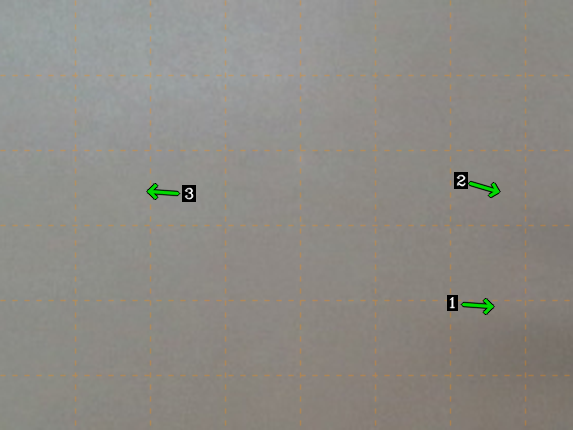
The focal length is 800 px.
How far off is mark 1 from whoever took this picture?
Approximately 59.1cm.
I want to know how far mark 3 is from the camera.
Approximately 62.3cm.
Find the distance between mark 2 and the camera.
Approximately 58.2cm.
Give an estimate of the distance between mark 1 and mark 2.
Approximately 8.8cm.
